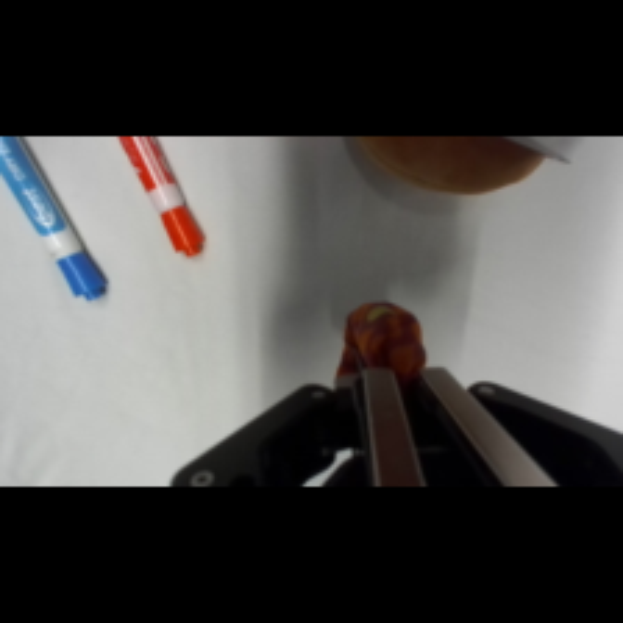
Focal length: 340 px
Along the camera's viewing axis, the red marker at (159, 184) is 0.189 m out.
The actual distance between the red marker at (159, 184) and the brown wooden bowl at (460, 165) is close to 0.156 m.
